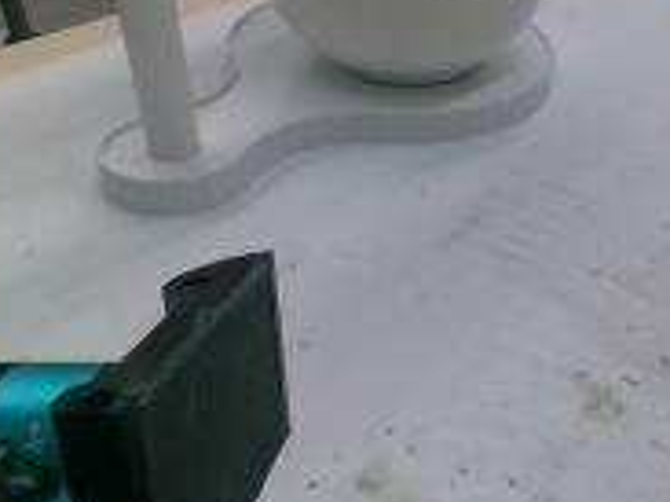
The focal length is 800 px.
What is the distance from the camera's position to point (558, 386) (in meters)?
0.24

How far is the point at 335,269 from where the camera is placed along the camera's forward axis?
296 mm

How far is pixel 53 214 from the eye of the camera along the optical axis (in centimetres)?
33.1

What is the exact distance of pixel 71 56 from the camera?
1.468 ft

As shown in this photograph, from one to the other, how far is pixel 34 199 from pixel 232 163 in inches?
3.02

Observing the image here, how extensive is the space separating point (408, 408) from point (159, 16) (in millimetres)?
169

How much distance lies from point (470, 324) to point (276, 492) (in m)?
0.09

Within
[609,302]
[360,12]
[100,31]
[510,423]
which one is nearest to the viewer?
[510,423]

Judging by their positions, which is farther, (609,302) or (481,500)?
(609,302)

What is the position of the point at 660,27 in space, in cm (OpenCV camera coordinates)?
(20.7, -14.3, 48.4)

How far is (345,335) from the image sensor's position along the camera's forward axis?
0.27 meters

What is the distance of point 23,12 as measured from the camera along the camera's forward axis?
4.250 ft

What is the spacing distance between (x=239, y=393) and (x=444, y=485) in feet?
0.45

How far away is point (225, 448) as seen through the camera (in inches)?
3.55

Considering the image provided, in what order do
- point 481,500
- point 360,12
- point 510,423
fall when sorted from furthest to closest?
1. point 360,12
2. point 510,423
3. point 481,500

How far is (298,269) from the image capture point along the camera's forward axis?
29.7 centimetres

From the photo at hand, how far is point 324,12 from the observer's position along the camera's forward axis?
35.5 centimetres

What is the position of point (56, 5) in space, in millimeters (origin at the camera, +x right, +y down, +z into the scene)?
(-662, -598, 2151)

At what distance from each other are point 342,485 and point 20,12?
1234mm

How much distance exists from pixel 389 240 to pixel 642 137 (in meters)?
0.15

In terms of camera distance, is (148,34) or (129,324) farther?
(148,34)

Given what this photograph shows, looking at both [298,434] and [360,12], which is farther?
[360,12]

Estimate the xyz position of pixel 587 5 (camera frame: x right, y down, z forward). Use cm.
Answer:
(16.7, -16.3, 51.4)
